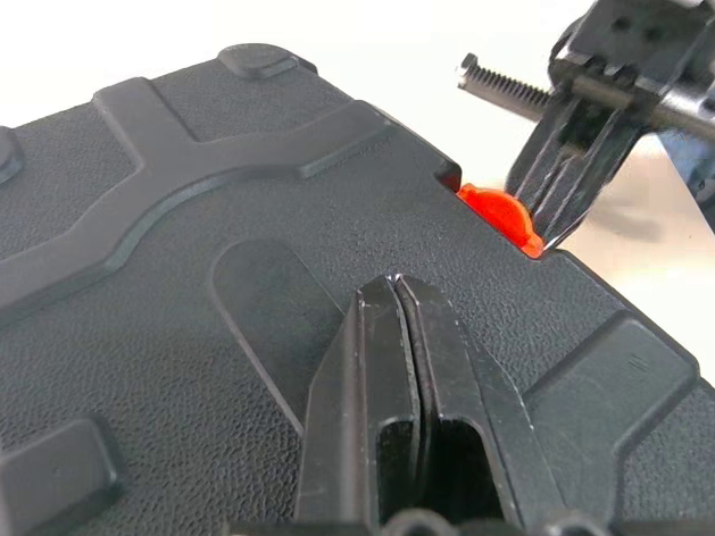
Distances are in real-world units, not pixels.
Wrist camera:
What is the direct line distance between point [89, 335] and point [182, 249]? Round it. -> 3 centimetres
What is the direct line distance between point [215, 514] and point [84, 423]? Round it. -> 3 centimetres
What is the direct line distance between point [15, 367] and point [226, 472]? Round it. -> 6 centimetres
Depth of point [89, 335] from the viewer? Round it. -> 11 centimetres
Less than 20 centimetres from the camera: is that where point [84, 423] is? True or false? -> true
